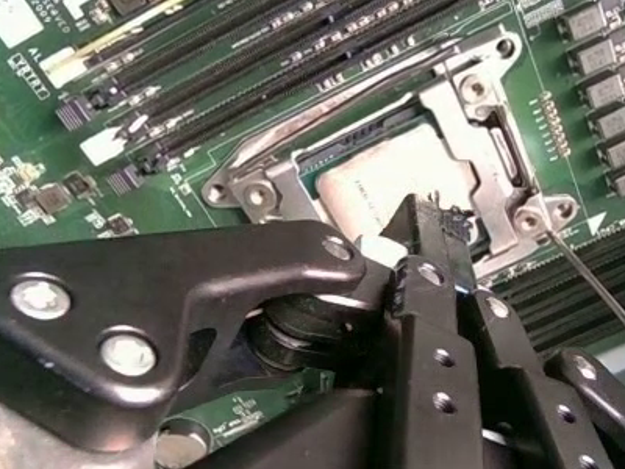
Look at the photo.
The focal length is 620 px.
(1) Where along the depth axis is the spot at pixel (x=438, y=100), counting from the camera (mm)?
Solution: 171 millimeters
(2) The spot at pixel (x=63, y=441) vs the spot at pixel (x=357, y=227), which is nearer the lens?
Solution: the spot at pixel (x=63, y=441)
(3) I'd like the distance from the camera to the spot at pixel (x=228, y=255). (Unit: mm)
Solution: 98 millimeters
